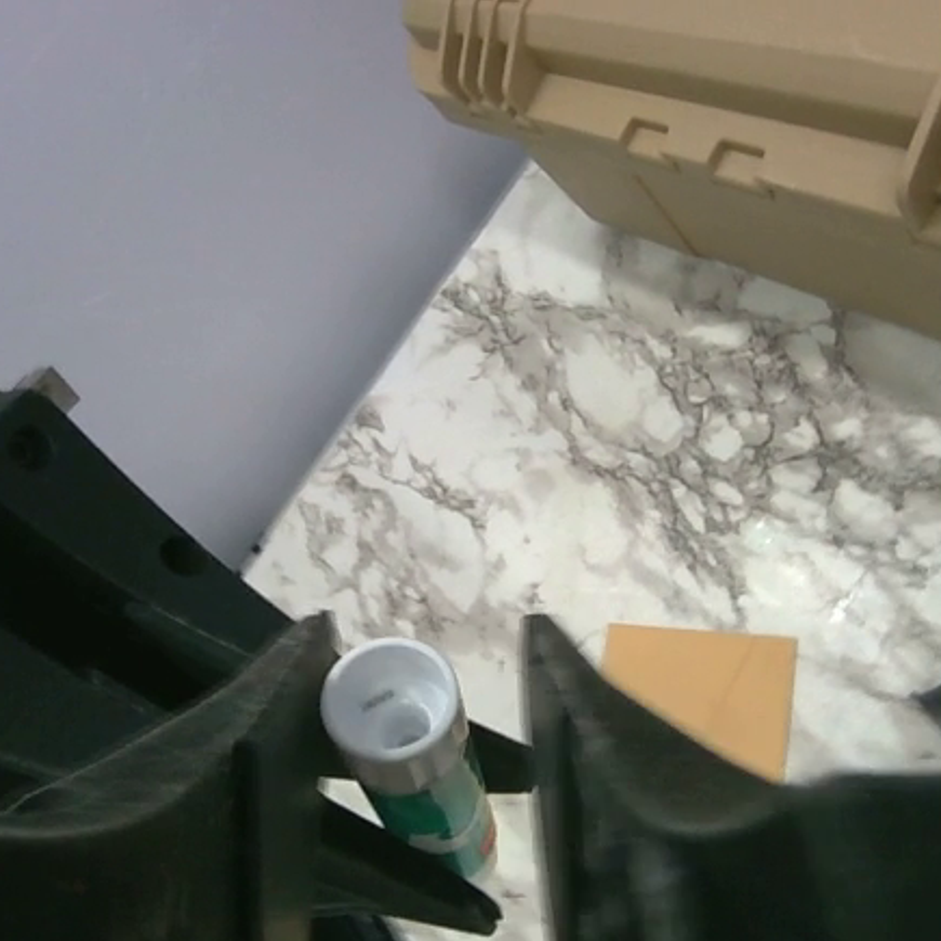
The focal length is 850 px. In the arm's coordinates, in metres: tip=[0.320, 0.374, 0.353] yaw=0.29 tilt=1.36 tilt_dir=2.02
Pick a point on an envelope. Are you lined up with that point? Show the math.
Envelope: pixel (697, 693)
Going straight down, the gripper lands at: (872, 809)
Gap right in the picture: about -0.076 m
Gap up in the picture: about 0.067 m
Picture right, in the arm's axes = (cos(yaw), sin(yaw)) = (cos(0.29), sin(0.29)) = (0.958, 0.286)
Picture up, in the arm's axes = (-sin(yaw), cos(yaw)) = (-0.286, 0.958)
Move = gap right * picture right + gap up * picture up = -0.076 * (0.958, 0.286) + 0.067 * (-0.286, 0.958) = (-0.092, 0.042) m
Goal = tip + move = (0.320, 0.374) + (-0.092, 0.042) = (0.228, 0.416) m
Distance to move = sqrt((-0.092)^2 + 0.042^2) = 0.101 m
Lined up (within 0.02 m)? 0.101 >= 0.02, so no
